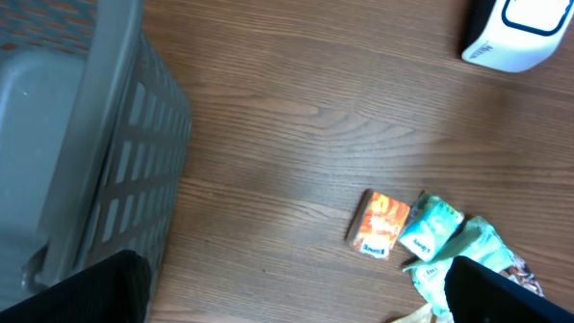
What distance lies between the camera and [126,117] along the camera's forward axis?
178 mm

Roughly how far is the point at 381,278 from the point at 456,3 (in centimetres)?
38.1

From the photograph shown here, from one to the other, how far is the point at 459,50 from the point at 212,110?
0.339 m

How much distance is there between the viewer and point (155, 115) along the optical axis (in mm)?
232

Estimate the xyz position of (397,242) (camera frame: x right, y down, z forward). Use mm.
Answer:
(144, 106, 405)

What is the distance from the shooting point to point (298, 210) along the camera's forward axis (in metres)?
0.404

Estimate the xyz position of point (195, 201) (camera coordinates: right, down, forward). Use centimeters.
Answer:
(-11.6, 5.2, 40.2)

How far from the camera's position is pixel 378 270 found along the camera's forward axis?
405 millimetres

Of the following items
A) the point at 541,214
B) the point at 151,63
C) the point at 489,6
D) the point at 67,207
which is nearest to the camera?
the point at 67,207

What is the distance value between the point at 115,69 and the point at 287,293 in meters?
0.357

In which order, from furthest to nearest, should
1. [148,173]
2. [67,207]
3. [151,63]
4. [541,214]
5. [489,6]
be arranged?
1. [541,214]
2. [489,6]
3. [148,173]
4. [151,63]
5. [67,207]

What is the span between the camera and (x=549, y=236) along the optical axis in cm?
41.0

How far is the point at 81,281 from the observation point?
7.3cm

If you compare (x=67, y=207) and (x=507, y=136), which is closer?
(x=67, y=207)

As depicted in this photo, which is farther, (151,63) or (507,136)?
(507,136)

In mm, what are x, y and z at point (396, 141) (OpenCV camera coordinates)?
(144, -27, 408)

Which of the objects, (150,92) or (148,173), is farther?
(148,173)

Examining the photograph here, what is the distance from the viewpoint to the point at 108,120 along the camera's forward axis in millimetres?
119

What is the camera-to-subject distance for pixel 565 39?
415mm

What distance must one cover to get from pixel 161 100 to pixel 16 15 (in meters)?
0.181

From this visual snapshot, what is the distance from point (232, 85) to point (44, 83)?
0.218m

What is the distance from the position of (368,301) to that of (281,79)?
1.015 feet

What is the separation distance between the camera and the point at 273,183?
0.404 m
